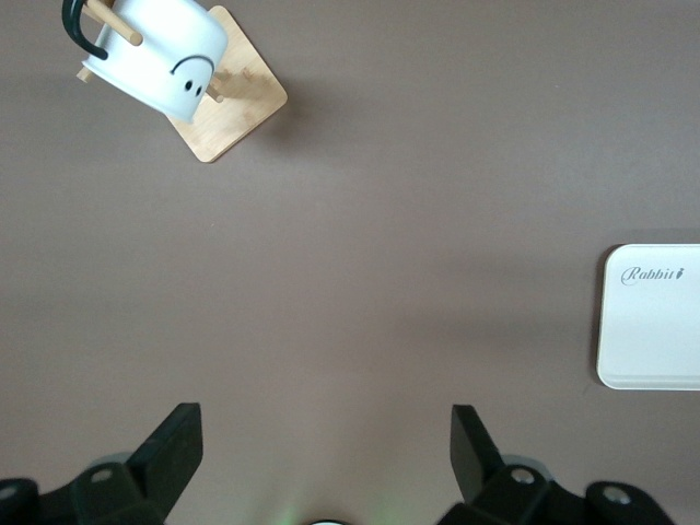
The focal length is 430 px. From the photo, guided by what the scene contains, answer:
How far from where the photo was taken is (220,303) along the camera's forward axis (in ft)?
2.162

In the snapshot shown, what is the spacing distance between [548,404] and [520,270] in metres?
0.217

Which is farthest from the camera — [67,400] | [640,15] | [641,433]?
[67,400]

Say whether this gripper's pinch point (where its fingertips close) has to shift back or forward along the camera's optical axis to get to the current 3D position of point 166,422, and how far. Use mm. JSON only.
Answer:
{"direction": "back", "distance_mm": 32}

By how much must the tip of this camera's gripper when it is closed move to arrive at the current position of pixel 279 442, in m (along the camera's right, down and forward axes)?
(-0.110, 0.223, 0.524)

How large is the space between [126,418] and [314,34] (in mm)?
670

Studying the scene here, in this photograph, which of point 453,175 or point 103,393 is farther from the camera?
point 103,393

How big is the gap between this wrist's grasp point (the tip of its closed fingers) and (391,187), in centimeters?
49.3

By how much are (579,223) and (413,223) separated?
0.785 feet

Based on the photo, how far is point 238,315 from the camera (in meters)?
0.660

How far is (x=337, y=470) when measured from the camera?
69.0 cm

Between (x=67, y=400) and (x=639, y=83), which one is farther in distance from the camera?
(x=67, y=400)

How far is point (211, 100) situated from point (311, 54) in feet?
0.514

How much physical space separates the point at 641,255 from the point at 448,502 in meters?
0.486

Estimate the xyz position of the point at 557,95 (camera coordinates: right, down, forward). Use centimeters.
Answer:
(28.5, -24.0, 58.9)

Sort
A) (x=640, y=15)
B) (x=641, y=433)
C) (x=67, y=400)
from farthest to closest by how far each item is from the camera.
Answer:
(x=67, y=400) > (x=641, y=433) > (x=640, y=15)

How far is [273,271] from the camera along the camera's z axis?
647 millimetres

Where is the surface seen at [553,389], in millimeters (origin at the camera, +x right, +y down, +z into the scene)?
(310, 190, 651)

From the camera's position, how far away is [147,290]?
662 mm

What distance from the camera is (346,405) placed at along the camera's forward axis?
67.2 centimetres

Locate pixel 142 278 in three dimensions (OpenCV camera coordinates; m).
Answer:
(-0.330, 0.018, 0.660)

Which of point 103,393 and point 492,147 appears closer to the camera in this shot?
point 492,147

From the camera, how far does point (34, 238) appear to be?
25.97 inches

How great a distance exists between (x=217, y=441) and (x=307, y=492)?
0.567 ft

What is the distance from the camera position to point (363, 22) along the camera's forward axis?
588 millimetres

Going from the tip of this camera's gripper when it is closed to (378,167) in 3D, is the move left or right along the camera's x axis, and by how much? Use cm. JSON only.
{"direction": "right", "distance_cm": 4.7}

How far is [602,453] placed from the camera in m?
0.661
